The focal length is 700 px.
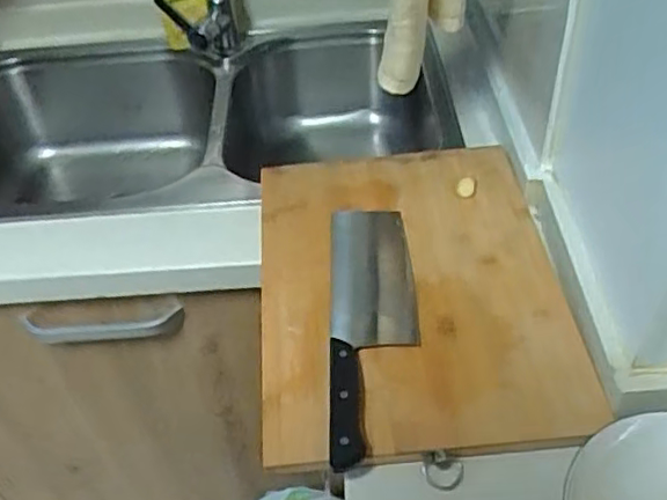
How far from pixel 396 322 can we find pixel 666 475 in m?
0.262

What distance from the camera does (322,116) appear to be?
1.289 meters

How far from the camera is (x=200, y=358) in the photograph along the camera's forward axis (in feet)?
3.127

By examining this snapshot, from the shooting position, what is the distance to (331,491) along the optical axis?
3.959 feet

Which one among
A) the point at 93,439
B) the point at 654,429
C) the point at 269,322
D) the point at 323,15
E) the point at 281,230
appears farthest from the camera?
the point at 323,15

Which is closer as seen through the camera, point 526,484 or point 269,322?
point 526,484

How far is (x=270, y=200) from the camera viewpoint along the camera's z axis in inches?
32.27

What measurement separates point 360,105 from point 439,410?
0.790 m

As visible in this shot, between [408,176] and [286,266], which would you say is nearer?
[286,266]

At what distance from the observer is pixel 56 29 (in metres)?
1.180

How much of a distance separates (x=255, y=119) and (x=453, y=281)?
64.5cm

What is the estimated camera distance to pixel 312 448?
58.3 cm

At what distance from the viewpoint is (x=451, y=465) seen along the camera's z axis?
23.19 inches

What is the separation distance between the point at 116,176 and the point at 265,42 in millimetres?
370

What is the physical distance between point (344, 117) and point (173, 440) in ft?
2.085

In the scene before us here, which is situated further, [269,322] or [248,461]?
[248,461]

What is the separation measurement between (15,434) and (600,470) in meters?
0.866

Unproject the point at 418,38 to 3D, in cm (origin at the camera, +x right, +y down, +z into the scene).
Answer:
(8.7, -21.6, 71.3)

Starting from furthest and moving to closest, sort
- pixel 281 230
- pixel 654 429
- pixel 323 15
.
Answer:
1. pixel 323 15
2. pixel 281 230
3. pixel 654 429

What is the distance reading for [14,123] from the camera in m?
1.196

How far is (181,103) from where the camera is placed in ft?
3.948

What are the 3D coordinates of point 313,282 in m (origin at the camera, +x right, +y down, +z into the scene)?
(-0.022, 0.035, 0.741)

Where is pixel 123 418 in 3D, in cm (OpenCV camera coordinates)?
(-31.5, 25.3, 103.8)
